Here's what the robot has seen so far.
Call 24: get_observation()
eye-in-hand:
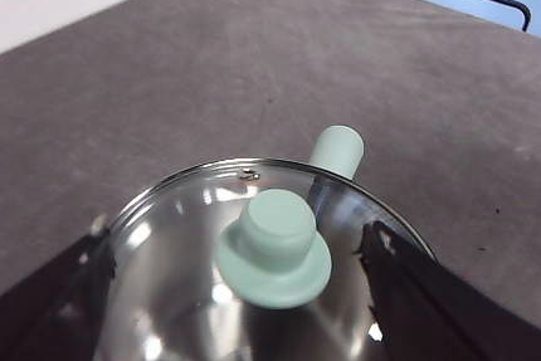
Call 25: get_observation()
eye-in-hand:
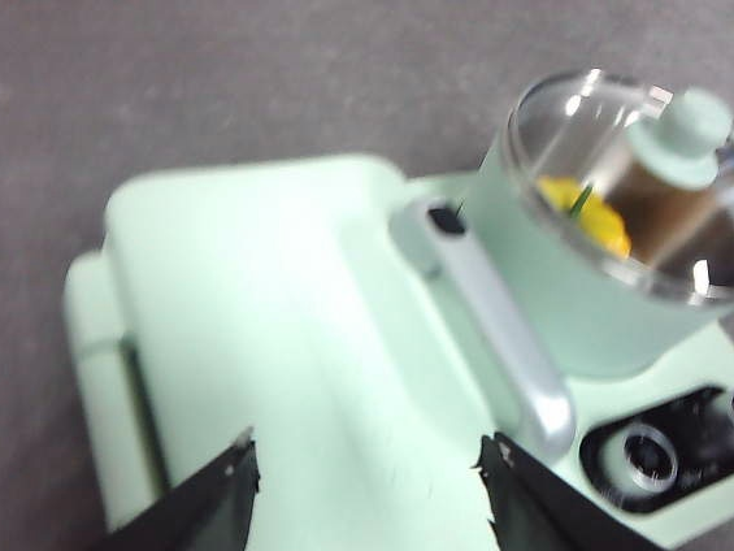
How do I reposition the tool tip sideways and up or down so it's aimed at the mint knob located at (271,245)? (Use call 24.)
0.5 in right / 2.3 in down
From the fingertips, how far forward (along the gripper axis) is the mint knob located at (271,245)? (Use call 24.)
3.0 in
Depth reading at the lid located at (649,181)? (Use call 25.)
11.8 in
